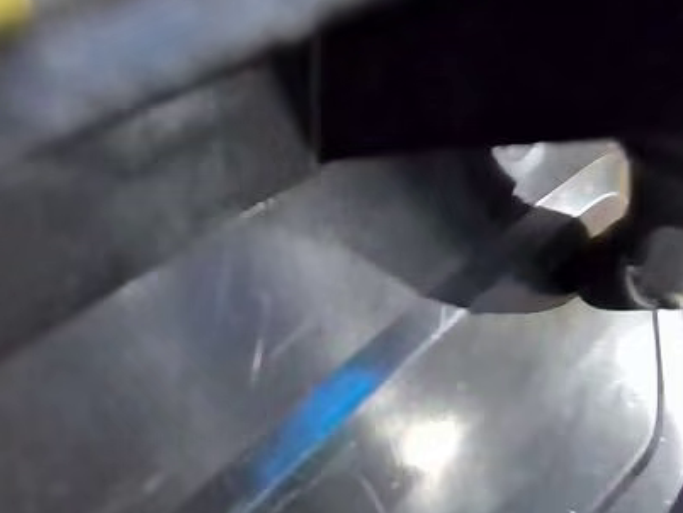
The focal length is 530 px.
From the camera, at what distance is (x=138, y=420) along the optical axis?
65 millimetres

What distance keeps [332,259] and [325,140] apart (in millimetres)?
17

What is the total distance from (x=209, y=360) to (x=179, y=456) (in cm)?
1.4

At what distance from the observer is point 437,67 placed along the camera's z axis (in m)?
0.057

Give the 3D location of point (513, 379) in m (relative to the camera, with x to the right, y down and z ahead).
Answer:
(0.034, 0.024, 0.101)

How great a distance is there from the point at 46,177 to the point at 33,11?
17 mm

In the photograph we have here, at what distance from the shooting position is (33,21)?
0.043m

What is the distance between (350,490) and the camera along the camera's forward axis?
0.084 meters

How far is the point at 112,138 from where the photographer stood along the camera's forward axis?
5.7cm

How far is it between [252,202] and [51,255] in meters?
0.024

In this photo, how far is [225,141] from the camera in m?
0.064

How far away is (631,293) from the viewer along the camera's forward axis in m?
0.077

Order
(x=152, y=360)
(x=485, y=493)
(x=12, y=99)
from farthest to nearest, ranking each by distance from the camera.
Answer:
(x=485, y=493) > (x=152, y=360) > (x=12, y=99)

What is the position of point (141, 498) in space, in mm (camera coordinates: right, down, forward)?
(-27, 32, 67)

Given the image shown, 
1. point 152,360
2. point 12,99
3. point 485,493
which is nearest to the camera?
point 12,99

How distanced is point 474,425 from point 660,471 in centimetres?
7.4

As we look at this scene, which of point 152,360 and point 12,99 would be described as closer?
point 12,99

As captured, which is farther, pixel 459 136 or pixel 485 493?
pixel 485 493

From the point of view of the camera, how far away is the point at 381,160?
7.8 centimetres

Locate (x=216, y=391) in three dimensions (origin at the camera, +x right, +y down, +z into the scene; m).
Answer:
(-0.017, 0.019, 0.070)

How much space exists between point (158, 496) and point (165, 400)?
1.4cm

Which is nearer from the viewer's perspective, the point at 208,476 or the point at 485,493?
the point at 208,476

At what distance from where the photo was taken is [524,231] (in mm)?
96
